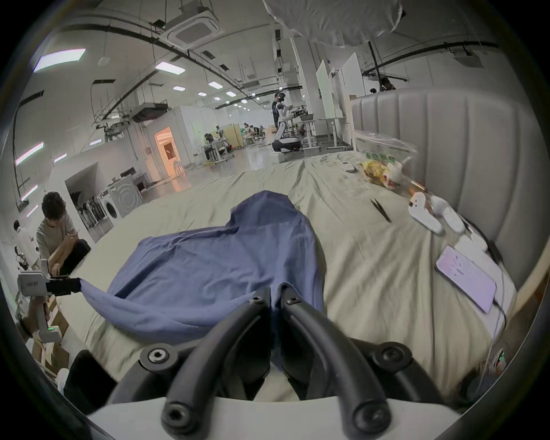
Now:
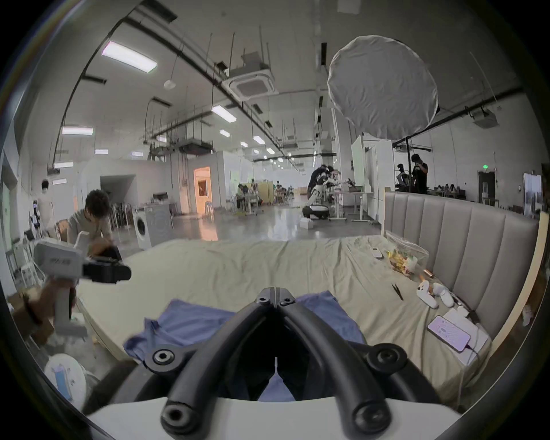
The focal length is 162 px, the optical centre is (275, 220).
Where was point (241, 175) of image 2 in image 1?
[204, 125]
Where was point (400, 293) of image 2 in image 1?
[385, 212]
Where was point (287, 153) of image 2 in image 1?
[250, 93]
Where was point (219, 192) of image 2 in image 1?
[185, 149]
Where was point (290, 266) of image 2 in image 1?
[239, 196]
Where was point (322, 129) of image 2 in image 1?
[283, 62]
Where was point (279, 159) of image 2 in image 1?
[243, 101]
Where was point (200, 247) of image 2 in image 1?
[154, 205]
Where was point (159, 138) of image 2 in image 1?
[111, 116]
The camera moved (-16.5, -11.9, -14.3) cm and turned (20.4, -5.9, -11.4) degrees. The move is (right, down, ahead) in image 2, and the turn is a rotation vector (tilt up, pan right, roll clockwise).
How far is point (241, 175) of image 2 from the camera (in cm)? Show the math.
In image 1: (204, 125)
Lens distortion: too large to triangulate
Depth: about 801.6 cm
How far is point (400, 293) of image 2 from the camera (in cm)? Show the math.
In image 1: (385, 212)
Lens distortion: too large to triangulate
Depth: about 46.3 cm
